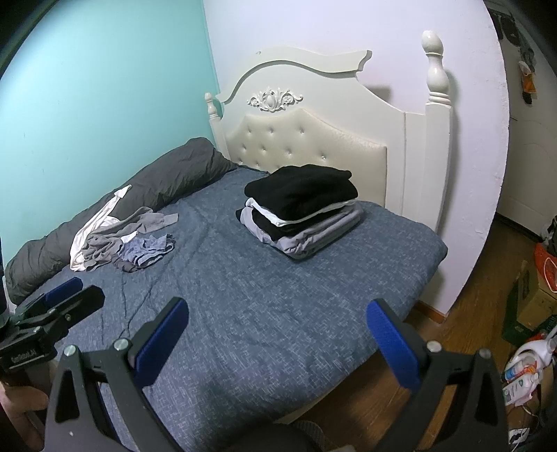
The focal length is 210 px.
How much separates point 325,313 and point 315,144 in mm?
618

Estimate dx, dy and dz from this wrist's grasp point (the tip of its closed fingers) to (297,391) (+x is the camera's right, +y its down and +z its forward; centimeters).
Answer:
(3.3, 23.7, 17.2)

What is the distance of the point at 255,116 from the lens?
947mm

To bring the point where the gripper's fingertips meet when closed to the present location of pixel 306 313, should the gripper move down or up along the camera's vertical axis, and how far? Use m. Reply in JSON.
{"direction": "down", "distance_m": 0.124}

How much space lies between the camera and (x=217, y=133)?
1380mm

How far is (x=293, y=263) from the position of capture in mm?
560

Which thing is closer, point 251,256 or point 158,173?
point 251,256

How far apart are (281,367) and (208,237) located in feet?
1.850

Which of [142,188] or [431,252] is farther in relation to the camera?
[142,188]

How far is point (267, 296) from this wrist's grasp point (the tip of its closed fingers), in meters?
0.377

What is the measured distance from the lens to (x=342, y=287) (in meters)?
0.452

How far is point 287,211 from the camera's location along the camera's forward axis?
47.5cm

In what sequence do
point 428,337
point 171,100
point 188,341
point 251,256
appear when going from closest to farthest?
point 188,341, point 251,256, point 428,337, point 171,100

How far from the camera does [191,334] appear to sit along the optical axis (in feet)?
1.431

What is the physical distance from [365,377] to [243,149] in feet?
4.452

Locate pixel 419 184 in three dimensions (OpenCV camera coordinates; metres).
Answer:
(0.423, -0.155, 0.519)

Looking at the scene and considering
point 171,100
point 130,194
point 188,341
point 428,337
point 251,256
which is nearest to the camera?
point 188,341

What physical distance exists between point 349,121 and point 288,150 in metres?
0.352

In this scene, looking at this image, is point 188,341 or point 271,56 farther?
point 271,56

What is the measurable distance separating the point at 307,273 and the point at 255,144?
0.831 metres

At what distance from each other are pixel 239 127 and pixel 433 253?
112.7cm

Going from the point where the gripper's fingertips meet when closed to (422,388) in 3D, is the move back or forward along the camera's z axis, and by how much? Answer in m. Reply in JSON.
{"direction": "back", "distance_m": 0.085}

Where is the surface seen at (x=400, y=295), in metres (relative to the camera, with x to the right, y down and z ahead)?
(0.271, 0.130, 0.400)

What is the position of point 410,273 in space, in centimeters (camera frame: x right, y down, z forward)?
(31.6, 8.8, 43.1)

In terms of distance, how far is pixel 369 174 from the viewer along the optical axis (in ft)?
2.087

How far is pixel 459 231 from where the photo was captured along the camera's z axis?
51.5cm

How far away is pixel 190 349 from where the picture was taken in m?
0.398
